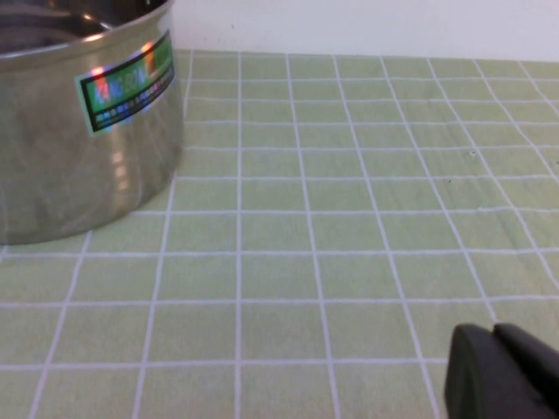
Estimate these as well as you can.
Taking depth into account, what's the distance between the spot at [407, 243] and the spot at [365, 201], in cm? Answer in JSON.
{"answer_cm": 5.0}
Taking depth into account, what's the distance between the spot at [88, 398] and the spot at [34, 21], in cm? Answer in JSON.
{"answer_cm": 31.9}
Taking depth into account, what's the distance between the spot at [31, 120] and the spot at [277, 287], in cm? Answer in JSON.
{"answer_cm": 16.7}
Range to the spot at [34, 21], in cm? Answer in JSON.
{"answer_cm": 43.4}
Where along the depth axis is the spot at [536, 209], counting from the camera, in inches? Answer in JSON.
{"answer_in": 15.8}
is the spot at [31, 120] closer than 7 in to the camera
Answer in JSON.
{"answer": false}
